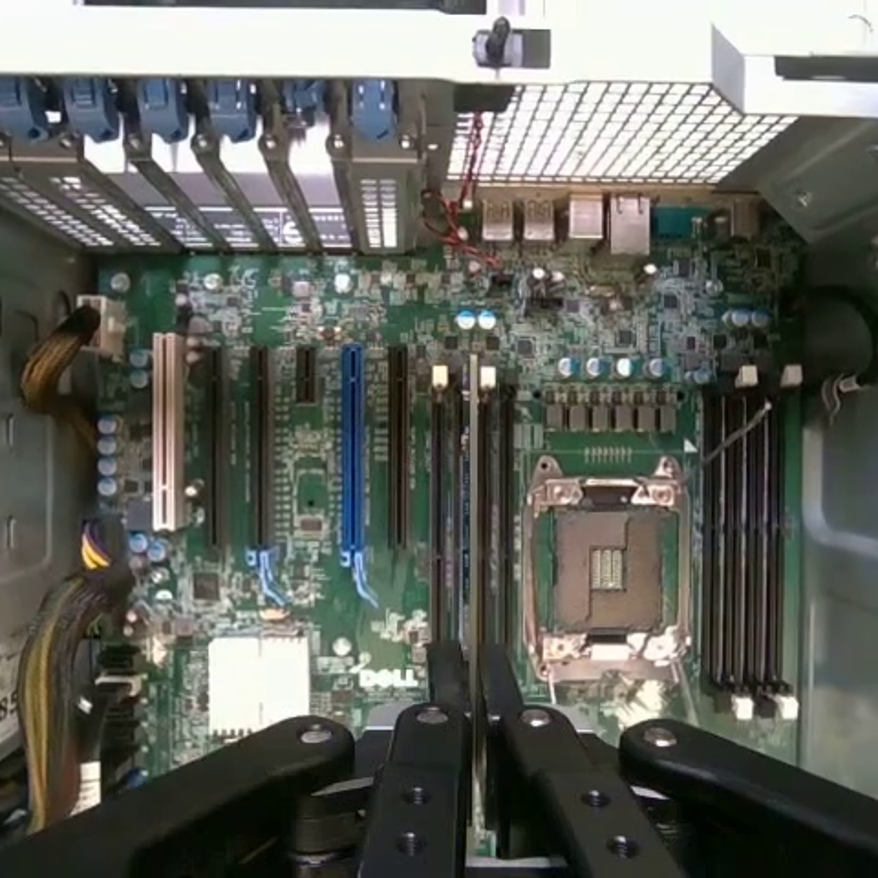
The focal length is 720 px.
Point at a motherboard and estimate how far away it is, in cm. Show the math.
Pixel: (366, 458)
Opposite edges: (98, 496), (798, 482)
Span in pixels = √((798 - 98)² + (496 - 482)²) = 700 px
True span ≈ 32.0 cm
Distance = focal length × true span / span in pixels = 720 × 32.0 / 700 = 32.9 cm
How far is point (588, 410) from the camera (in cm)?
32.5
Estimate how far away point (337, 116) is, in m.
0.211
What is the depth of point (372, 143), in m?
0.216
